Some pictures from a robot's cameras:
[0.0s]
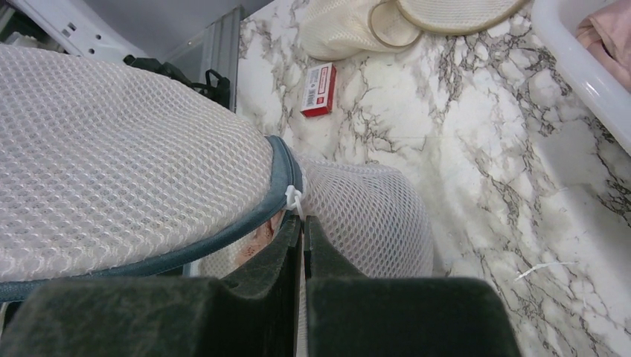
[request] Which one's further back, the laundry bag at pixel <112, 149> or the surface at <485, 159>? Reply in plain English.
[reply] Depth comparison of the laundry bag at pixel <112, 149> and the surface at <485, 159>: the farther is the surface at <485, 159>.
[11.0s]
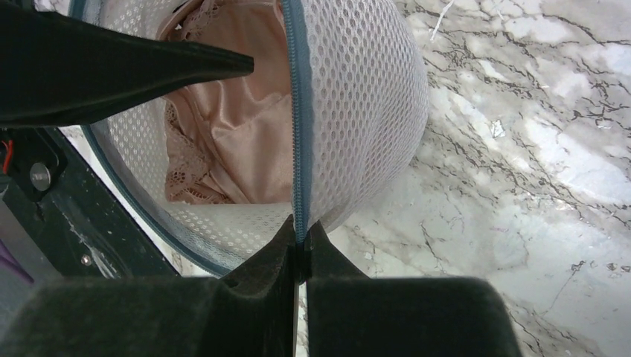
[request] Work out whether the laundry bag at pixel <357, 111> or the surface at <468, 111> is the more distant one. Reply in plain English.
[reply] Between the laundry bag at pixel <357, 111> and the surface at <468, 111>, the greater distance from the camera belongs to the surface at <468, 111>.
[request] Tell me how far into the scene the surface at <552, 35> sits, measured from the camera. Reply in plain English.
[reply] In this image, the depth of the surface at <552, 35> is roughly 189 mm.
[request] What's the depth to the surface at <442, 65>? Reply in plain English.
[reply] Looking through the camera, the surface at <442, 65> is about 210 mm away.
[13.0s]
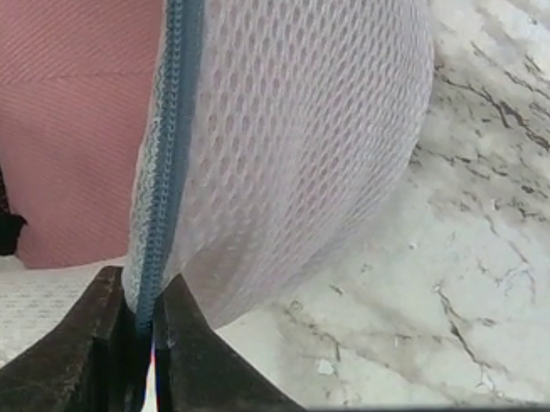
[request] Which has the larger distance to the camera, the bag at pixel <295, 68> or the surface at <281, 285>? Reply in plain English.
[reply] Comparing the bag at pixel <295, 68> with the surface at <281, 285>, the object at greater depth is the surface at <281, 285>.
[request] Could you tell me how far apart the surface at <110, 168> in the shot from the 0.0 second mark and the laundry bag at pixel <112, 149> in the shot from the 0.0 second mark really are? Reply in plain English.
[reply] A straight line from the surface at <110, 168> in the shot from the 0.0 second mark to the laundry bag at pixel <112, 149> in the shot from the 0.0 second mark would be 11 mm long.
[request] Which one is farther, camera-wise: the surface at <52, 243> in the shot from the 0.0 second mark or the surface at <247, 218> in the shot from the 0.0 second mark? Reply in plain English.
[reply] Seen from the camera, of the surface at <52, 243> in the shot from the 0.0 second mark and the surface at <247, 218> in the shot from the 0.0 second mark the further one is the surface at <247, 218> in the shot from the 0.0 second mark.
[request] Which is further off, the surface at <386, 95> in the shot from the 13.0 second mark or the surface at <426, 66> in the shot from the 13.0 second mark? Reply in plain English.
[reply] Checking the surface at <386, 95> in the shot from the 13.0 second mark against the surface at <426, 66> in the shot from the 13.0 second mark, the farther from the camera turns out to be the surface at <426, 66> in the shot from the 13.0 second mark.
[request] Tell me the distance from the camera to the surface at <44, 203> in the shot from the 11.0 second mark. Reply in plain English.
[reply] From where the picture was taken, the surface at <44, 203> in the shot from the 11.0 second mark is about 348 mm away.
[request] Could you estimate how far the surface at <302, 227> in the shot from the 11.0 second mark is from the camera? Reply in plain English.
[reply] From where the picture was taken, the surface at <302, 227> in the shot from the 11.0 second mark is about 111 mm away.
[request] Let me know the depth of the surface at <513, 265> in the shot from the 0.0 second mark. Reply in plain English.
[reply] The distance between the camera and the surface at <513, 265> in the shot from the 0.0 second mark comes out to 245 mm.
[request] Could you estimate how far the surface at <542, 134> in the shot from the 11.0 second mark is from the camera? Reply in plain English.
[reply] Seen from the camera, the surface at <542, 134> in the shot from the 11.0 second mark lies at a depth of 197 mm.
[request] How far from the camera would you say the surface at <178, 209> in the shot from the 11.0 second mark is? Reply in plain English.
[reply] In camera coordinates, the surface at <178, 209> in the shot from the 11.0 second mark has a depth of 172 mm.
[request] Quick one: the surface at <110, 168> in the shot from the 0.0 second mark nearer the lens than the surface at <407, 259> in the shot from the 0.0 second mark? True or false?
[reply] True
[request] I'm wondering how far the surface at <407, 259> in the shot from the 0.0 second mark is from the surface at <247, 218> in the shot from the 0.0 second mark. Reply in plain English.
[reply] Going straight from the surface at <247, 218> in the shot from the 0.0 second mark to the surface at <407, 259> in the shot from the 0.0 second mark covers 98 mm.
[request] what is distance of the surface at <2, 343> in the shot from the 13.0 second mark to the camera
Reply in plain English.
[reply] The depth at the surface at <2, 343> in the shot from the 13.0 second mark is 160 mm.
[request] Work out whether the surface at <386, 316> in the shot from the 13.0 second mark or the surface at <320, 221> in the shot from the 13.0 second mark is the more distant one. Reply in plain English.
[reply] Looking at the surface at <386, 316> in the shot from the 13.0 second mark and the surface at <320, 221> in the shot from the 13.0 second mark, the one further back is the surface at <386, 316> in the shot from the 13.0 second mark.
